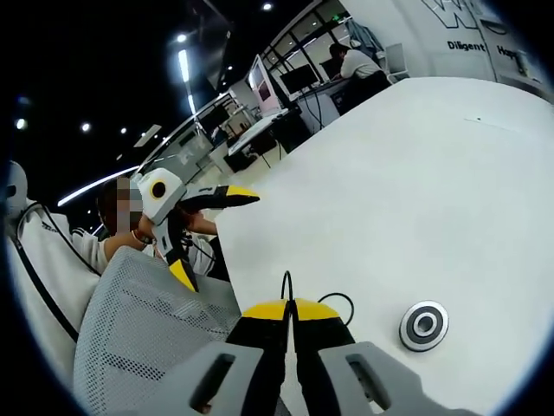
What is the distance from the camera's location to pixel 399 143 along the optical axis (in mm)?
290

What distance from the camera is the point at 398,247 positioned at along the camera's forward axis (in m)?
0.167

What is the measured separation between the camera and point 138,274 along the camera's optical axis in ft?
0.569

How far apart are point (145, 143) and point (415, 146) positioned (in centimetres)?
561.4

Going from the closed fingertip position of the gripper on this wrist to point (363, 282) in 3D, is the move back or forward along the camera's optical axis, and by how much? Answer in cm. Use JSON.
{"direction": "forward", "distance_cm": 3.9}

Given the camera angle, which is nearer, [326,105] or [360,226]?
[360,226]

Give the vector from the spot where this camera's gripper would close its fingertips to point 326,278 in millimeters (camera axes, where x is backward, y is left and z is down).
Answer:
(-67, -42, 11)

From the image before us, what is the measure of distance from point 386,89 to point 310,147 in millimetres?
554

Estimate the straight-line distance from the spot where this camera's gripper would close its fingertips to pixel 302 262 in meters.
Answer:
0.106

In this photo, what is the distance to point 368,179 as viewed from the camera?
0.271 m

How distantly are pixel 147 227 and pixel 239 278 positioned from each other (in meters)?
0.181

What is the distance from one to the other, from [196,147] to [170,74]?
8.387 feet

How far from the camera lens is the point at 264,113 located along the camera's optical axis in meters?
0.749

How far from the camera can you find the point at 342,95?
1686 millimetres

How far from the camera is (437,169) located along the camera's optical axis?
19.6 centimetres

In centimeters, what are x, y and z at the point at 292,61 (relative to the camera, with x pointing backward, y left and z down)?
(-339.8, -17.0, -377.2)

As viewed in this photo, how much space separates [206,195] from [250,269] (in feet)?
0.433

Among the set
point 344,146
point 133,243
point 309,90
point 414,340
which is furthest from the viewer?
point 309,90

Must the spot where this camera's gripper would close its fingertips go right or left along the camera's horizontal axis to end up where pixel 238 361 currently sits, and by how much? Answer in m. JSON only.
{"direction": "left", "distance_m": 0.020}

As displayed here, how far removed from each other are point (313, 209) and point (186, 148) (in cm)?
550.4

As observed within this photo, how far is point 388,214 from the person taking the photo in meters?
0.204

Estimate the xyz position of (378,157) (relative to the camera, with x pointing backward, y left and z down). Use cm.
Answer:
(-29.7, -17.2, -10.3)

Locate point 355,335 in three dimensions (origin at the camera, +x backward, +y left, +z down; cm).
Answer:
(-12.9, -6.3, 11.0)

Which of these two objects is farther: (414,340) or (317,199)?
(317,199)

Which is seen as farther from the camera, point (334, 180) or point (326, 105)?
point (326, 105)

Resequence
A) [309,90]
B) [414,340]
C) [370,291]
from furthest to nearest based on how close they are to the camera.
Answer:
[309,90] → [370,291] → [414,340]

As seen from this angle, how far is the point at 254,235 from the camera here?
1.102 ft
